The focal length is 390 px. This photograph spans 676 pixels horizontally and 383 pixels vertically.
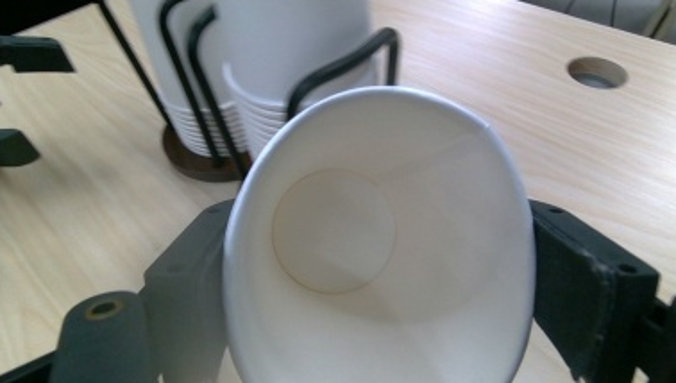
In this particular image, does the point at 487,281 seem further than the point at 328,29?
No

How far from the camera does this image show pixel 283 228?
133 mm

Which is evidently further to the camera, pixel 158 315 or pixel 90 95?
pixel 90 95

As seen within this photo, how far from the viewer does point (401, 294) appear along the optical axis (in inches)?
4.77

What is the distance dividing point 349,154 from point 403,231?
0.117 ft

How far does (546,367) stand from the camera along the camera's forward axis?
192 mm

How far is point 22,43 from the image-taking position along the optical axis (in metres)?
0.260

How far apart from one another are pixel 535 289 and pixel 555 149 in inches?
9.45

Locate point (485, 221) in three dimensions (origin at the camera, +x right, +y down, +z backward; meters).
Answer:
(0.036, 0.007, -0.094)

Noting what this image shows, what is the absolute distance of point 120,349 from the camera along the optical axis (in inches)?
2.12

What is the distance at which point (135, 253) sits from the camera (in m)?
0.258

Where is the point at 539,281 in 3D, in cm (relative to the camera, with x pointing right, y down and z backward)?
(4.5, 2.0, -8.5)

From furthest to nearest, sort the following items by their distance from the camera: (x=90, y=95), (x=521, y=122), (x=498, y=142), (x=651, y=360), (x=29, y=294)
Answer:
(x=90, y=95)
(x=521, y=122)
(x=29, y=294)
(x=498, y=142)
(x=651, y=360)

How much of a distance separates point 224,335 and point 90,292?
0.213m

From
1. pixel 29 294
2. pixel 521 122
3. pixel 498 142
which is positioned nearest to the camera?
pixel 498 142

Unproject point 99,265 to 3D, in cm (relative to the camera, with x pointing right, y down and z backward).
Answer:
(-15.5, 4.8, -25.4)

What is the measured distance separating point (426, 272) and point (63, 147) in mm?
345

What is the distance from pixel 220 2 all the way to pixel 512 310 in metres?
0.147

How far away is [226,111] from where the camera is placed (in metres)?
0.261

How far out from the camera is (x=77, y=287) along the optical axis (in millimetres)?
244

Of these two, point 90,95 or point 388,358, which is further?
point 90,95

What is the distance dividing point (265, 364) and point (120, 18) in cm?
53.1

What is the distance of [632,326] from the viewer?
0.217 feet
